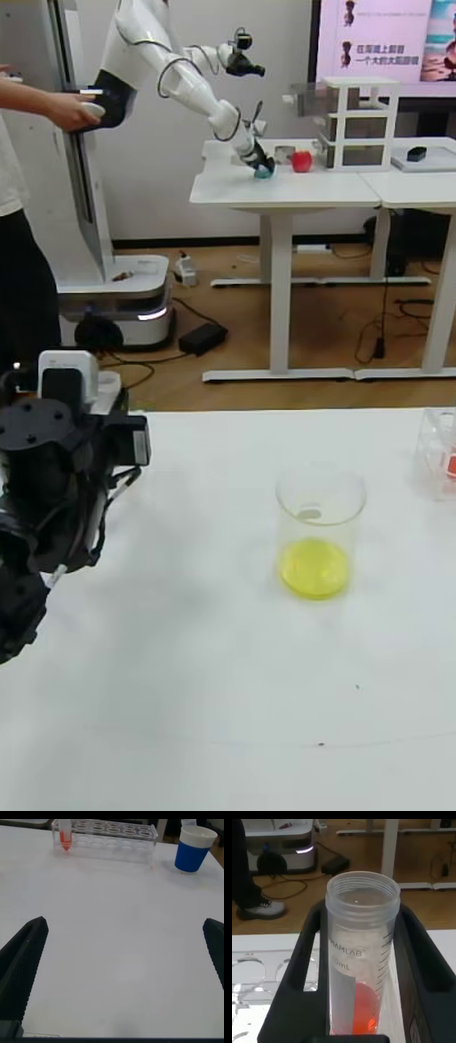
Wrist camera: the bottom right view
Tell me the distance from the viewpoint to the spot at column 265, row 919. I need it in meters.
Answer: Estimated at 1.44 meters.
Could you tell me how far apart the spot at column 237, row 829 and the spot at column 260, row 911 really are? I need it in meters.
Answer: That's roughly 0.43 meters.
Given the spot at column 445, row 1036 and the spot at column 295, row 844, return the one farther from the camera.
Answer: Farther: the spot at column 295, row 844
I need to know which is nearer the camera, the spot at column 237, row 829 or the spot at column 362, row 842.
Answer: The spot at column 237, row 829 is the nearer one.
